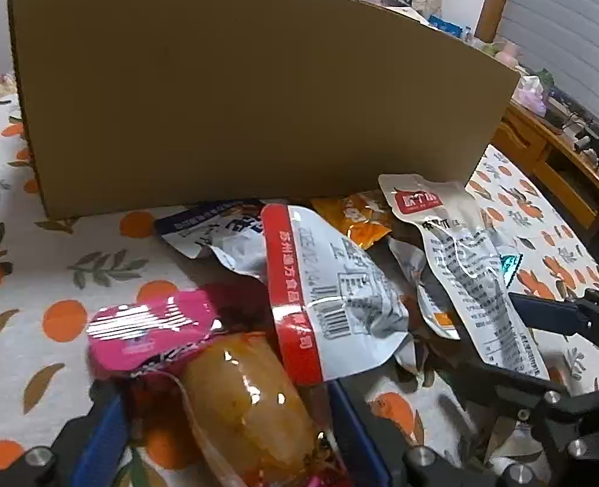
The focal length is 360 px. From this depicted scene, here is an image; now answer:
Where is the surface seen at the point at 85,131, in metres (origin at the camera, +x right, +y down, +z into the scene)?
(-0.093, -0.054, 0.137)

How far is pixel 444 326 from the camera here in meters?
0.153

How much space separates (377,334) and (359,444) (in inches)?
2.20

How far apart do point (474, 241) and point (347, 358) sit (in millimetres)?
119

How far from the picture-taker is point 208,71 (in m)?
0.143

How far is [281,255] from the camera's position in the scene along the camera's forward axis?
0.432 feet

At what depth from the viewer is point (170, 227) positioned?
17.6cm

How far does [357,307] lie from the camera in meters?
0.132

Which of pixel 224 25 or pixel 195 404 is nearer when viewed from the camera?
pixel 195 404

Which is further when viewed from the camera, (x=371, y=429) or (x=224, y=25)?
(x=224, y=25)

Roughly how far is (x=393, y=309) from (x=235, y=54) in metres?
0.125

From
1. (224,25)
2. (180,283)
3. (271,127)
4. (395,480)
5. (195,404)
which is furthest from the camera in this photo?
(271,127)

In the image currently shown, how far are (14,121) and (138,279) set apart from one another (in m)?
0.230

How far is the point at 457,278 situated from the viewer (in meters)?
0.171

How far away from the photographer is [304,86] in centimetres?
16.7

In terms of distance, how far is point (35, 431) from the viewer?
89 mm

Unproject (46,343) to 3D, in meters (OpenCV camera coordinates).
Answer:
(-0.100, 0.038, 0.114)

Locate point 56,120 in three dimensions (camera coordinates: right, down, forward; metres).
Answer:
(-0.102, -0.058, 0.126)

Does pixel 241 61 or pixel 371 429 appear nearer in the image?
pixel 371 429

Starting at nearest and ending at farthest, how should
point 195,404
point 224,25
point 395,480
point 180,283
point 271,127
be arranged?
point 395,480
point 195,404
point 224,25
point 180,283
point 271,127

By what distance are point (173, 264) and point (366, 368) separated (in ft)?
0.324

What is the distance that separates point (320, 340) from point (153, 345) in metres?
0.056

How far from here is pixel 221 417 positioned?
0.290 feet
